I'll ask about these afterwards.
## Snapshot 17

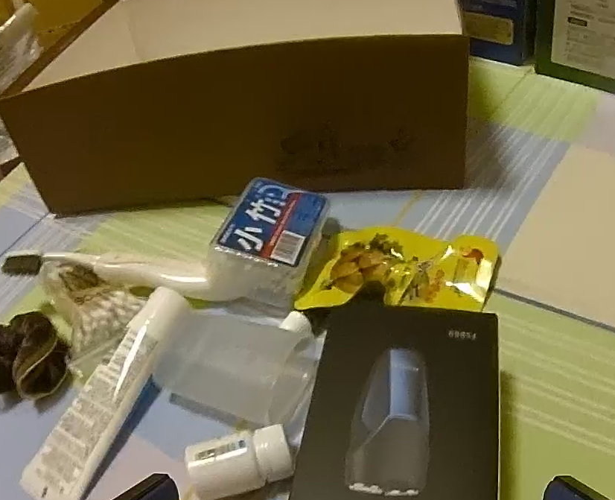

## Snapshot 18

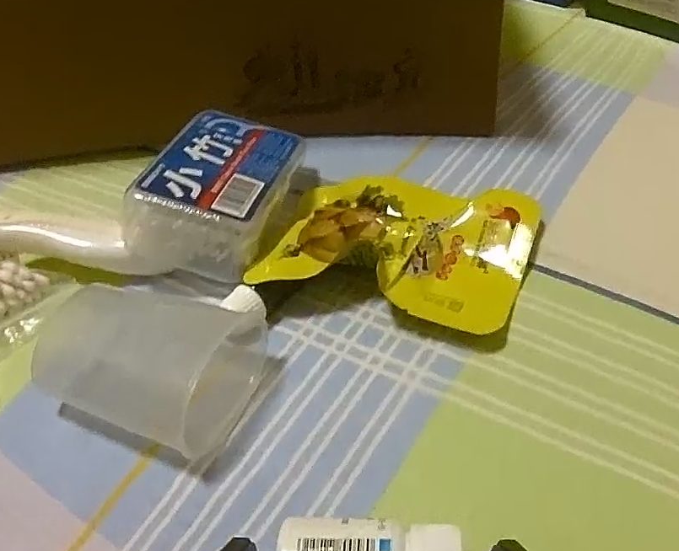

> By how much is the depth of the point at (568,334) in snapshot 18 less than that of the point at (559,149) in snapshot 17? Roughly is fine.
0.18 m
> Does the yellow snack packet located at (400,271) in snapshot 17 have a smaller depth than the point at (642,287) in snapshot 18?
nope
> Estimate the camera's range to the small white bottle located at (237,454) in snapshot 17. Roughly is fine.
0.23 m
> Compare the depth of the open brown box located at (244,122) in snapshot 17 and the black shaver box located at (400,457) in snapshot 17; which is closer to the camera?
the black shaver box
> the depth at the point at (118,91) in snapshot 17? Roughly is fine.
0.35 m
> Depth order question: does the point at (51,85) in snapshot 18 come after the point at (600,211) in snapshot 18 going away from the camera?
yep
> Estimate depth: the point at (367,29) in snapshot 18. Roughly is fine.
0.27 m
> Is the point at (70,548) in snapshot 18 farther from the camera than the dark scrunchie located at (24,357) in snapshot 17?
nope
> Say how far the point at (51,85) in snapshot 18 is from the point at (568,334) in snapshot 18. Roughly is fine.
0.28 m
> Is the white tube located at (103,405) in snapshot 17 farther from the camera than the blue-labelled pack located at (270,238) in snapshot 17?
nope
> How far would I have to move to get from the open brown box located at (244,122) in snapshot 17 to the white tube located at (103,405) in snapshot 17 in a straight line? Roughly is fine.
0.19 m
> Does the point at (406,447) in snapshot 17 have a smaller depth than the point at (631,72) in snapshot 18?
yep
